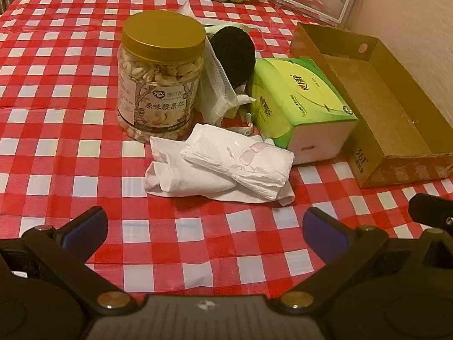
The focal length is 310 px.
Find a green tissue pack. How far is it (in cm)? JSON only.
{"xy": [298, 109], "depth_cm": 33.3}
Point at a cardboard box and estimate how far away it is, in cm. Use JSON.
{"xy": [401, 139], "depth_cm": 45.9}
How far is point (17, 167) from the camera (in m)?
0.315
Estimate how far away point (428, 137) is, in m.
0.457
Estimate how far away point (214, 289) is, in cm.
26.3
